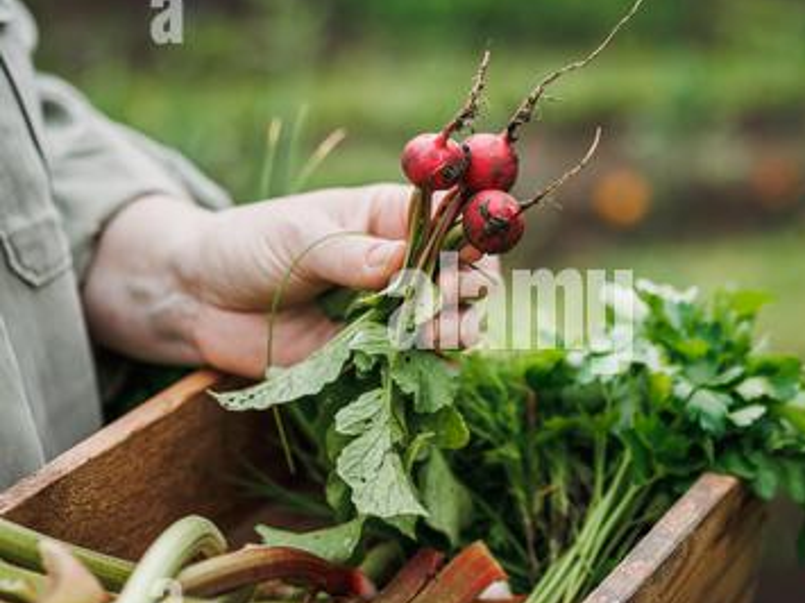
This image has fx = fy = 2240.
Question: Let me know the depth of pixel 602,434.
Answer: 1.27 meters

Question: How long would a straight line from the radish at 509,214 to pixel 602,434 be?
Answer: 0.21 meters

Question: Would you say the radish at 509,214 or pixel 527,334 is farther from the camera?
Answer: pixel 527,334

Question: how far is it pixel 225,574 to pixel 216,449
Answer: 0.22 meters

